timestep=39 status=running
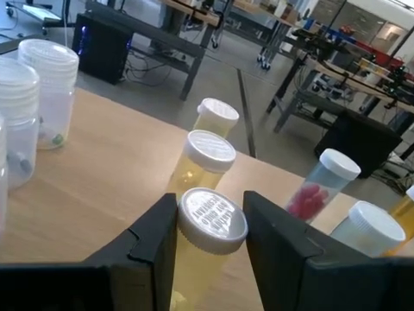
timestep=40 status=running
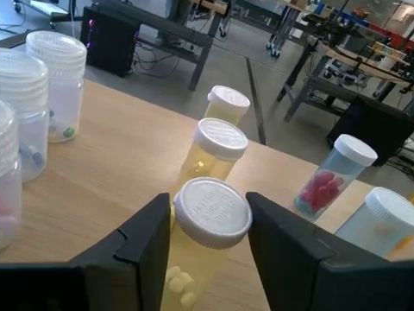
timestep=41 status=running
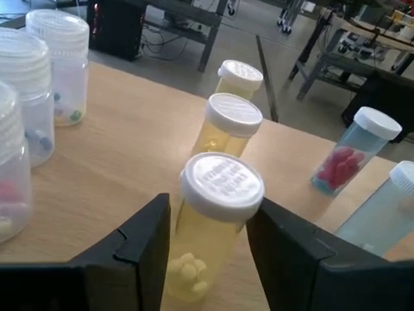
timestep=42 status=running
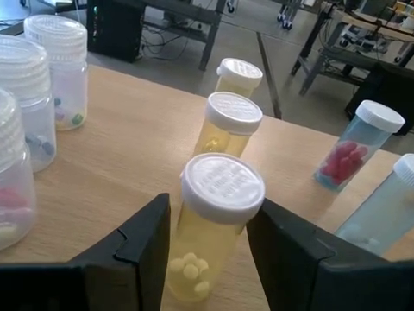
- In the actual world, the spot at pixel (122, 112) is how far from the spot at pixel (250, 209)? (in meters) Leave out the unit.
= 0.16
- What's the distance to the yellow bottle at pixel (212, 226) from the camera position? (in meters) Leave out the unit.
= 0.08
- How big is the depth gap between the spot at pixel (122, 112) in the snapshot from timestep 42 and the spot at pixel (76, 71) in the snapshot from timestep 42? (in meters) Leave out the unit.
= 0.05
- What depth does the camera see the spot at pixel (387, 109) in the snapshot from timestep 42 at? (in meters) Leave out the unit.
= 0.19
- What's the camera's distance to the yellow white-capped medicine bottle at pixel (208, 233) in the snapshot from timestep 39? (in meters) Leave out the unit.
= 0.09
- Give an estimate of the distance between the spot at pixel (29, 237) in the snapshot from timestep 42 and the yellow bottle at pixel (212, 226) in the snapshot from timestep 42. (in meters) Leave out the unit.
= 0.09
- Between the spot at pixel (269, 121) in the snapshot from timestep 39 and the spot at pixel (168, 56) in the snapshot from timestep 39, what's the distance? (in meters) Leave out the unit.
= 1.39
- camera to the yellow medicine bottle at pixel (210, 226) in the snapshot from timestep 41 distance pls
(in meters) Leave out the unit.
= 0.08
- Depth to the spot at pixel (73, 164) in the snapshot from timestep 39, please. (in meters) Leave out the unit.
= 0.18
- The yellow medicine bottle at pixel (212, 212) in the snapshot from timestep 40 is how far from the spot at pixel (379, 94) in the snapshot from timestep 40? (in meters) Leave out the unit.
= 4.31
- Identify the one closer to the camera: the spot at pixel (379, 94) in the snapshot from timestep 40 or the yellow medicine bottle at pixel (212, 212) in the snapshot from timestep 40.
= yellow medicine bottle at pixel (212, 212) in the snapshot from timestep 40
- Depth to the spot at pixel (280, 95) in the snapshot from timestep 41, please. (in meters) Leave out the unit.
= 2.94
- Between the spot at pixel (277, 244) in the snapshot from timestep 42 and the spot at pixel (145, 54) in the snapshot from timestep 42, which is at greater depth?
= spot at pixel (145, 54) in the snapshot from timestep 42
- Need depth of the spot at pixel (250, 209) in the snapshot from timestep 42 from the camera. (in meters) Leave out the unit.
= 0.08
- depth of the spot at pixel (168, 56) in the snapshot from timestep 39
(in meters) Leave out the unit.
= 3.14
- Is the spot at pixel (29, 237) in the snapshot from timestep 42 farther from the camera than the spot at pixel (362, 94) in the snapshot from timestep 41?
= no
